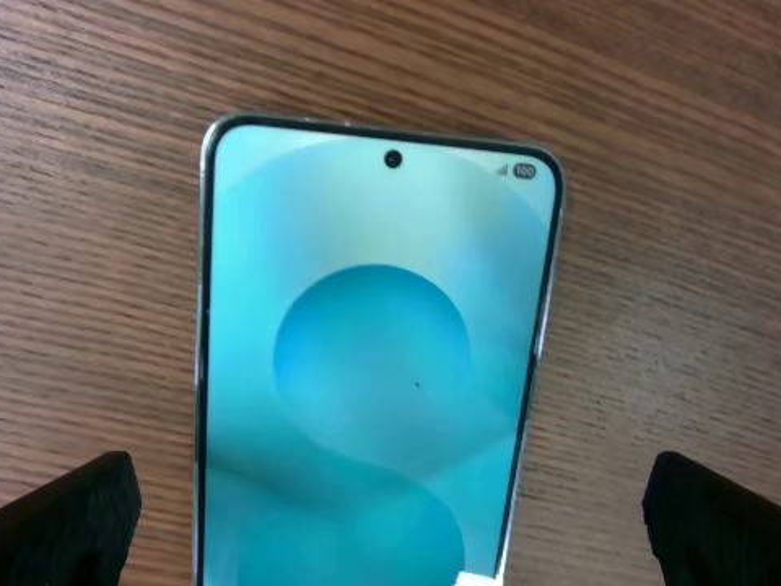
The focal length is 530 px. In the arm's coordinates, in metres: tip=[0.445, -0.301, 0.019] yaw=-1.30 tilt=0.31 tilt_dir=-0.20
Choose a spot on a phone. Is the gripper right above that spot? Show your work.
Phone: at (381, 230)
Going straight down, the gripper lands at: (380, 433)
Error right in the picture ≈ 0.000 m
Error up in the picture ≈ 0.044 m
Picture right, in the arm's axes = (cos(yaw), sin(yaw)) = (cos(-1.30), sin(-1.30)) = (0.267, -0.964)
Picture up, in the arm's axes = (-sin(yaw), cos(yaw)) = (0.964, 0.267)
Move = error right × picture right + error up × picture up = 0.000 × (0.267, -0.964) + 0.044 × (0.964, 0.267) = (0.042, 0.012) m
New position = tip + move = (0.445, -0.301) + (0.042, 0.012) = (0.487, -0.289) m
Length of the move = √(0.042² + 0.012²) = 0.044 m
Lined up (within 0.02 m)? 0.044 ≥ 0.02, so no
